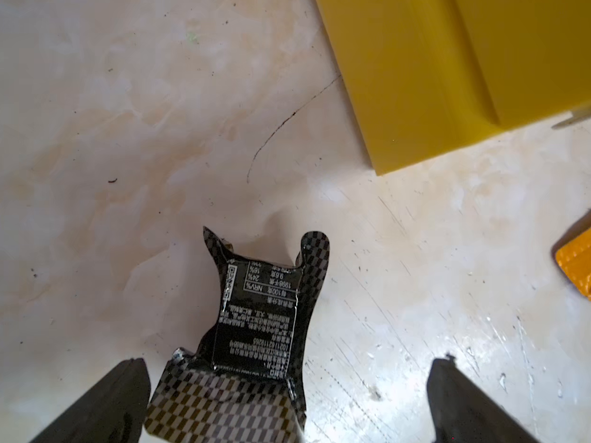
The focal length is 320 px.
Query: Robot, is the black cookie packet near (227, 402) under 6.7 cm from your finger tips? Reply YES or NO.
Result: YES
